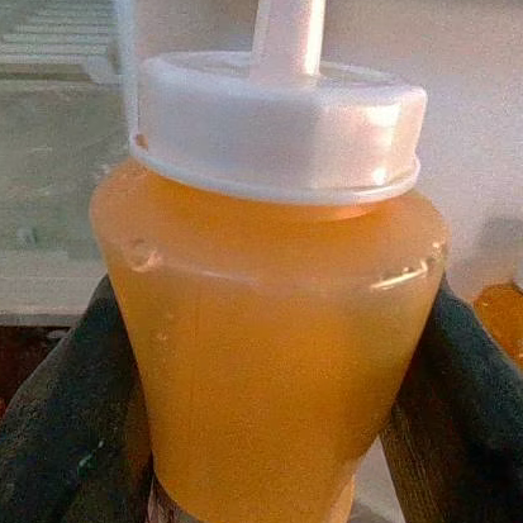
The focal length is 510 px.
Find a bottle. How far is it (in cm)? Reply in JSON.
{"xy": [272, 247], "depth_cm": 5.7}
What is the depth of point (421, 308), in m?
0.063
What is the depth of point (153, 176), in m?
0.065
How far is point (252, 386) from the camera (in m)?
0.060
